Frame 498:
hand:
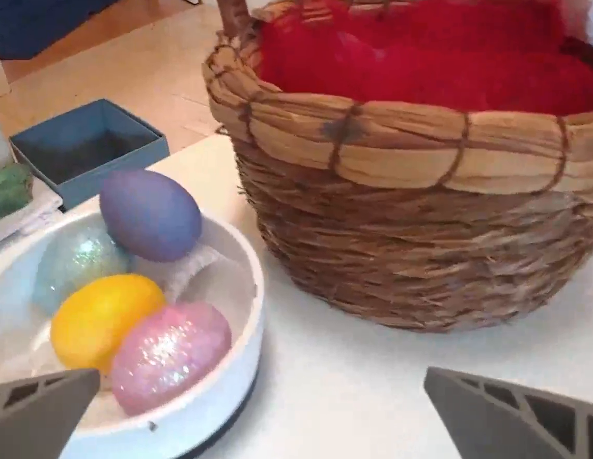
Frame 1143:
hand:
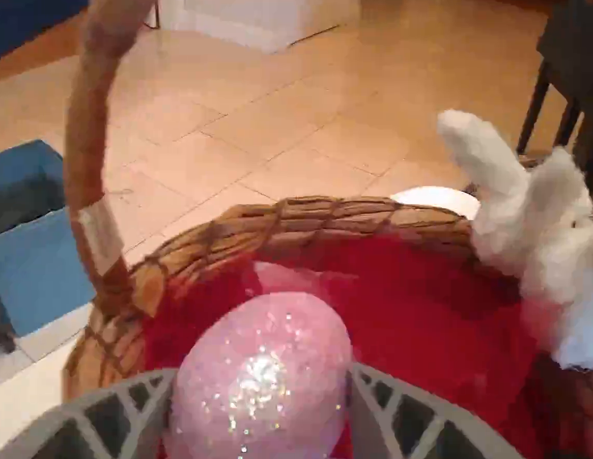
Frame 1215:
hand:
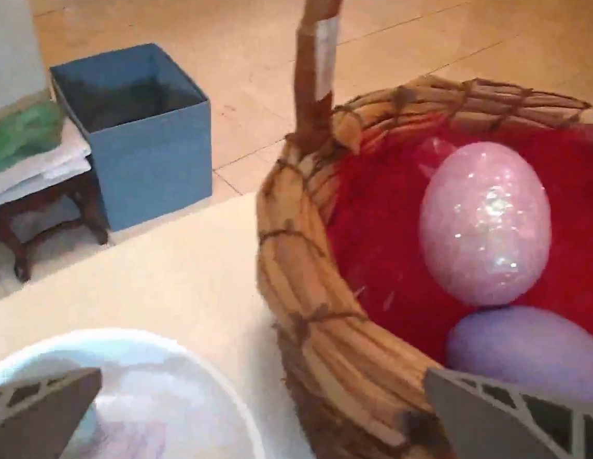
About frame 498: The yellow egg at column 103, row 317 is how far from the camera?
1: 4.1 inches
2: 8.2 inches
2
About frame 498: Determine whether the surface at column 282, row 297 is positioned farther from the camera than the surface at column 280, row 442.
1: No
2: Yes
2
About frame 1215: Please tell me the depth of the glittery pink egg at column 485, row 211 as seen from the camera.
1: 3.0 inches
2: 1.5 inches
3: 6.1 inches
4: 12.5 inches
3
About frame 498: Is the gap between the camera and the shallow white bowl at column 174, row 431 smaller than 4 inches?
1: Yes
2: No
2
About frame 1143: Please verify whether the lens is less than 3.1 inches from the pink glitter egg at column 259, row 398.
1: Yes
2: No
2
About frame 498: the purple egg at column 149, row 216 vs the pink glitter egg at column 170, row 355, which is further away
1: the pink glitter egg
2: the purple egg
2
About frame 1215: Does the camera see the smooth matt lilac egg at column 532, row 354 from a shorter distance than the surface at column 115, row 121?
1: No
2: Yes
2
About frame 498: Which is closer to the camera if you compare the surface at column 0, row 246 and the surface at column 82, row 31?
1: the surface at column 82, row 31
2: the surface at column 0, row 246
2
